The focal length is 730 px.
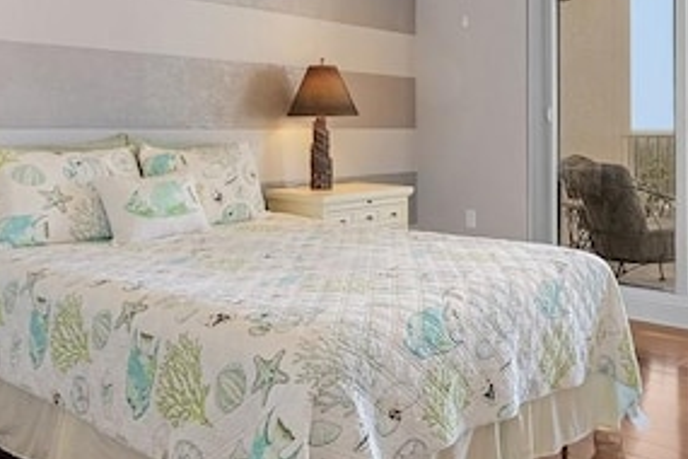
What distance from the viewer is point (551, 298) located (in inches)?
87.8

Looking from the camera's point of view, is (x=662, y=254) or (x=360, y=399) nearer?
(x=360, y=399)

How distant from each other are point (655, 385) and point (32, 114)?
2.85 m

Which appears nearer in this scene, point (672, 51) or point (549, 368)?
point (549, 368)

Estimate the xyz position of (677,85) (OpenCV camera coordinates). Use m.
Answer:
(1.87, -0.80, 3.84)

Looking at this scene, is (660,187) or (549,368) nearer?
(549,368)

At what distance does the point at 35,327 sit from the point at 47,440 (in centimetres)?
37

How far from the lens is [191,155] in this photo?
3.34 metres

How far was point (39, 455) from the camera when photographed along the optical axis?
98.9 inches

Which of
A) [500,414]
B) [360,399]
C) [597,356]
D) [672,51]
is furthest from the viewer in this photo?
[672,51]

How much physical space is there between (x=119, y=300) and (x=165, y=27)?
1.89 metres

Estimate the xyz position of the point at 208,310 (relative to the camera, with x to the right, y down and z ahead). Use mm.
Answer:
(-317, 185, 1882)

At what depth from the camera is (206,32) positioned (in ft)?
12.2

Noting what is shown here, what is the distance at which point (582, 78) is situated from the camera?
4.34m

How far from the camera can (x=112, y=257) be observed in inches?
101

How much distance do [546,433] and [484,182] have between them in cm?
255

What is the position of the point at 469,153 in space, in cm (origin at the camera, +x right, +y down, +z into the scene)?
(83, -50, 470)

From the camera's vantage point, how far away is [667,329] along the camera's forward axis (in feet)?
12.9

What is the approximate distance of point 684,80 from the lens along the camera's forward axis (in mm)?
3805

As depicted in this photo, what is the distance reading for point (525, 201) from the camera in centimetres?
446

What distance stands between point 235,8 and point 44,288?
201 centimetres

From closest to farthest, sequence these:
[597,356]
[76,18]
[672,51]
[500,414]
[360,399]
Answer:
[360,399]
[500,414]
[597,356]
[76,18]
[672,51]

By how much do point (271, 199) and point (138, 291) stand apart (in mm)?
1932
